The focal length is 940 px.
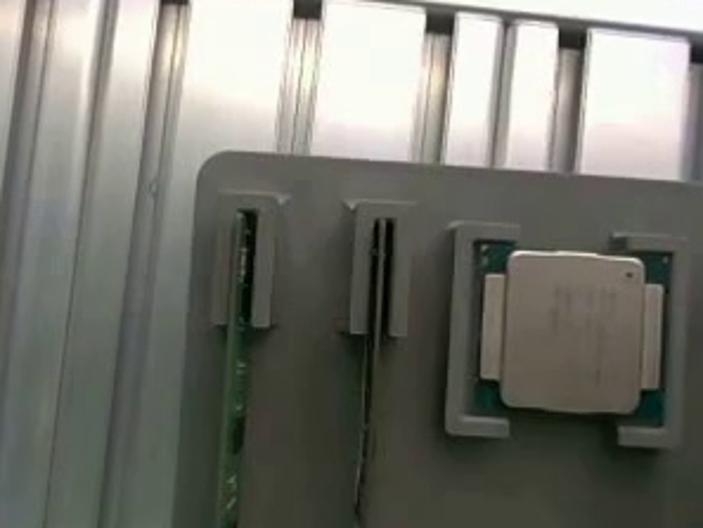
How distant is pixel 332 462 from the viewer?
0.863 feet

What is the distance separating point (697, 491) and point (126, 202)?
183 millimetres

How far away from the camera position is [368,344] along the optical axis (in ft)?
0.826

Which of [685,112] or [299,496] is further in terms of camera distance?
[685,112]

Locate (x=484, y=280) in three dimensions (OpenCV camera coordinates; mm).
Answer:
(36, 4, 258)

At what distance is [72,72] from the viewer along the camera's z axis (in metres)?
0.271

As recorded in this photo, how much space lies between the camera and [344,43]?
0.910 feet

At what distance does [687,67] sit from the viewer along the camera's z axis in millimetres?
286

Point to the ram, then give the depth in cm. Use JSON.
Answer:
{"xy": [363, 451], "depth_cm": 25.8}

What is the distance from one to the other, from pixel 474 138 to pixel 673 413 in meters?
0.095

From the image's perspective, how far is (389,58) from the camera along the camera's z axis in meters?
0.278

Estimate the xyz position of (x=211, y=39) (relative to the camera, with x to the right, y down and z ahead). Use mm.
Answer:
(-42, -67, 274)

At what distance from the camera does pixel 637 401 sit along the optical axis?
0.258m

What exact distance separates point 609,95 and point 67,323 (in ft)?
0.570

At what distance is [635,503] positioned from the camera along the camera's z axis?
0.883ft

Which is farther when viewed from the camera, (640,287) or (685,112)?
(685,112)

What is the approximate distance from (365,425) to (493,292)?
5.0cm
